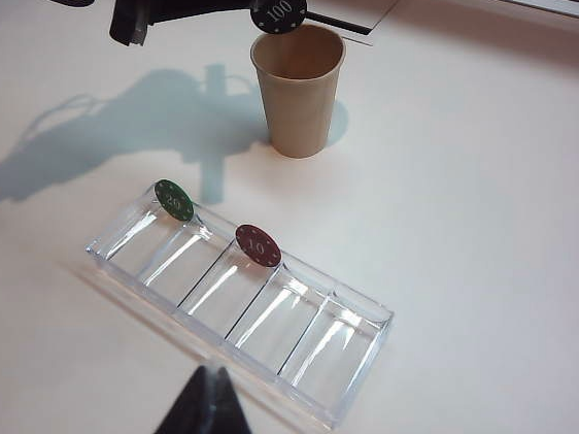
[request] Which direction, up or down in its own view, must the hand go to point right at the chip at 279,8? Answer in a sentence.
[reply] To point straight at the chip at 279,8, the robot's hand shifts in its camera picture up.
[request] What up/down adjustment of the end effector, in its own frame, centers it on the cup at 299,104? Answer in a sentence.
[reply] The TCP, moving up or down in the tool frame to center on the cup at 299,104, needs to go 5.3 cm down.
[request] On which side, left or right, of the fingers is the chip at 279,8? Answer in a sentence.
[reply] To line up with the chip at 279,8, the gripper must shift right.
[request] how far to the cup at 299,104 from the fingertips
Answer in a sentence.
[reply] Measured at the fingertips, my distance to the cup at 299,104 is 28.4 cm.
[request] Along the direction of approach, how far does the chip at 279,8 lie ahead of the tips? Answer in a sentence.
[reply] The along-axis distance from the fingertips to the chip at 279,8 works out to 26.9 cm.
